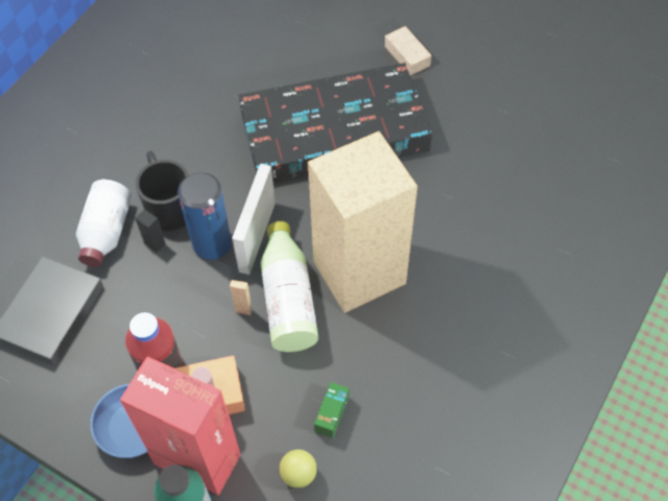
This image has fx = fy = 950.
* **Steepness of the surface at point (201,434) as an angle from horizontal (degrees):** 89 deg
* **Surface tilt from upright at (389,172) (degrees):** 90 deg
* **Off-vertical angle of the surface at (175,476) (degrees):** 90 deg
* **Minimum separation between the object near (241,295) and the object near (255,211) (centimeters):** 4.9 cm
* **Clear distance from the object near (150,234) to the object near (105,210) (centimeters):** 2.8 cm
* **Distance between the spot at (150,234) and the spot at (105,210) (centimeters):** 7.1 cm
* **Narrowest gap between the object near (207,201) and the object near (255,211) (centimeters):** 2.2 cm
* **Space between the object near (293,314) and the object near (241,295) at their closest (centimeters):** 2.0 cm
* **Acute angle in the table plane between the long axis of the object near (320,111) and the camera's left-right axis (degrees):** 14 deg
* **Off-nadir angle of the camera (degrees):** 31 deg
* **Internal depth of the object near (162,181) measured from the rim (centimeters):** 7.0 cm
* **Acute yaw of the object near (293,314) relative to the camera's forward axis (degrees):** 8 deg
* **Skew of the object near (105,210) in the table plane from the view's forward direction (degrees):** 9 deg
